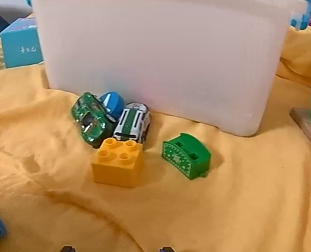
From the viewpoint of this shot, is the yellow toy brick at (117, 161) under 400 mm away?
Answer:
yes
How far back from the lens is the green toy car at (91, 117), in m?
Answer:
around 0.253 m
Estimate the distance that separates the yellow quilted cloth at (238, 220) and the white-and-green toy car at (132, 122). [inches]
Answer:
around 4.7 in
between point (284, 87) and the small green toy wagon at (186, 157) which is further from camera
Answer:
point (284, 87)
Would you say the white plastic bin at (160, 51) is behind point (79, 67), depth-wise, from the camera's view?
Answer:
no
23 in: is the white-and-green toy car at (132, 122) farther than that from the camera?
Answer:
no
